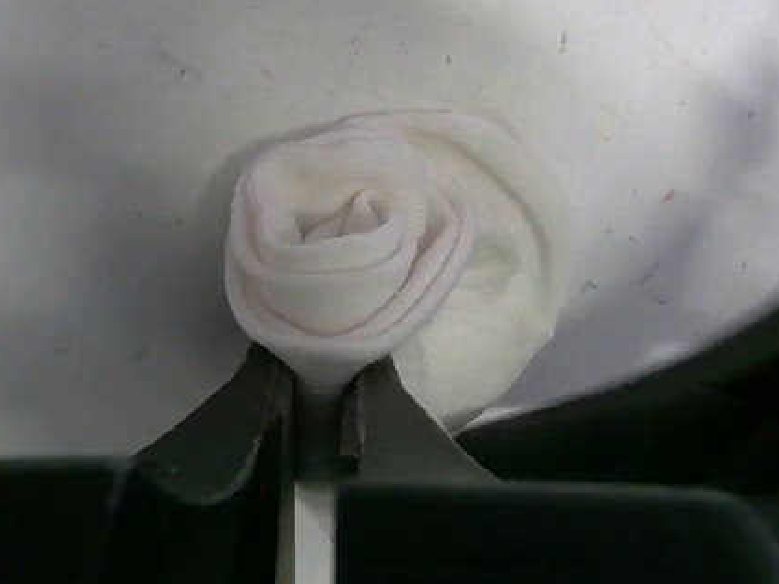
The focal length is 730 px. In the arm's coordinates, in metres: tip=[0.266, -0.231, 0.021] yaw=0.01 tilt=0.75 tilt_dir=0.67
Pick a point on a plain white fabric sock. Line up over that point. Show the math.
Plain white fabric sock: at (403, 237)
Going straight down, the gripper lands at: (296, 309)
Offset right in the picture ≈ 0.004 m
Offset up in the picture ≈ 0.028 m
Picture right, in the arm's axes = (cos(yaw), sin(yaw)) = (cos(0.01), sin(0.01)) = (1.000, 0.010)
Picture up, in the arm's axes = (-sin(yaw), cos(yaw)) = (-0.010, 1.000)
Move = offset right × picture right + offset up × picture up = 0.004 × (1.000, 0.010) + 0.028 × (-0.010, 1.000) = (0.004, 0.028) m
Goal = tip + move = (0.266, -0.231) + (0.004, 0.028) = (0.270, -0.203) m
Distance to move = √(0.004² + 0.028²) = 0.028 m
Lined up before moving (within 0.02 m)? 0.028 ≥ 0.02, so no
